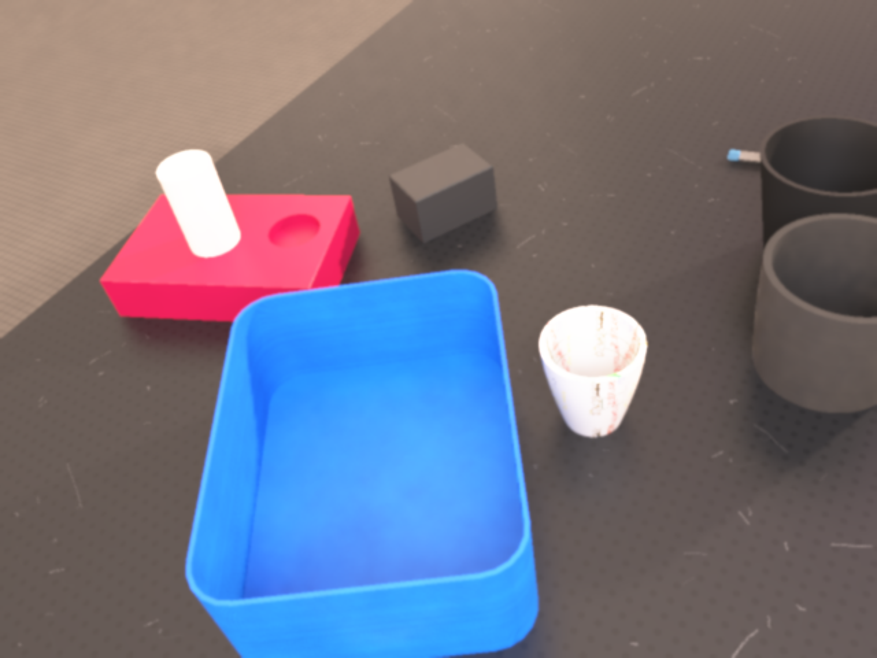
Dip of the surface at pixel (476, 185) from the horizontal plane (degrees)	90
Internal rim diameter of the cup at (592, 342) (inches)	2.1
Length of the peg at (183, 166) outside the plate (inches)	2.7
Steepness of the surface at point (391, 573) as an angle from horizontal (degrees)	0
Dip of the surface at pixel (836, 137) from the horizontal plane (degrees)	80
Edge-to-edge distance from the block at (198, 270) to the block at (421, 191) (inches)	1.4
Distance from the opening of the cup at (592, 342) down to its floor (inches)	2.3
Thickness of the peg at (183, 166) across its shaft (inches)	1.5
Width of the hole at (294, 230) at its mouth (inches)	1.6
